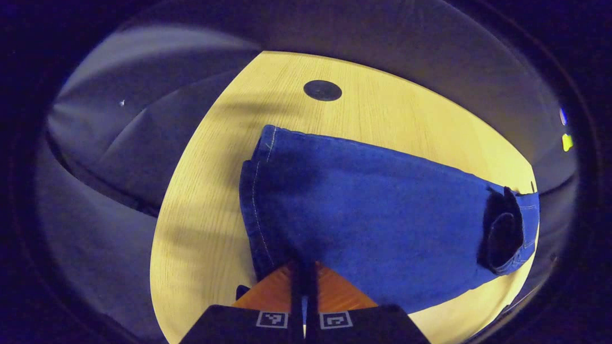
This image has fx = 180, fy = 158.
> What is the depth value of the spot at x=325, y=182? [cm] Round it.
Roughly 17 cm.
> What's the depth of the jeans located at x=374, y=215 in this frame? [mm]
It's about 154 mm away.
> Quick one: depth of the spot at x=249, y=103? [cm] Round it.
Estimated at 21 cm.
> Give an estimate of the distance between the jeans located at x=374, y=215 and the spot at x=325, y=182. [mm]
58 mm
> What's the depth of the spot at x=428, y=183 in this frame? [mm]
Depth: 178 mm.
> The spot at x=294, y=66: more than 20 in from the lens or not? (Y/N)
N
